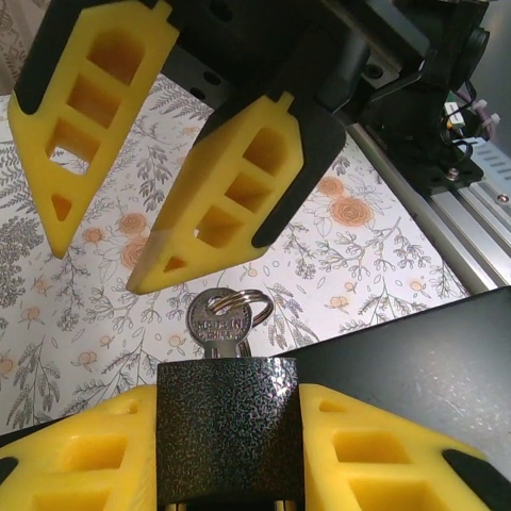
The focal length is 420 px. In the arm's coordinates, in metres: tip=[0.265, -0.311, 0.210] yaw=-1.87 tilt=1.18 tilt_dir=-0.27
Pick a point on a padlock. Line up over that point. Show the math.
Padlock: at (228, 426)
Where the gripper would land: (228, 407)
Offset right in the image ≈ 0.001 m
Offset up in the image ≈ -0.007 m
Image right, in the arm's axes = (cos(yaw), sin(yaw)) = (cos(-1.87), sin(-1.87)) = (-0.295, -0.956)
Image up, in the arm's axes = (-sin(yaw), cos(yaw)) = (0.956, -0.295)
Move = offset right * image right + offset up * image up = 0.001 * (-0.295, -0.956) + (-0.007) * (0.956, -0.295) = (-0.007, 0.001) m
New position = tip + move = (0.265, -0.311) + (-0.007, 0.001) = (0.258, -0.310) m
Distance to move = sqrt((-0.007)^2 + 0.001^2) = 0.007 m
Lined up before the move (within 0.02 m)? 0.007 < 0.02, so yes
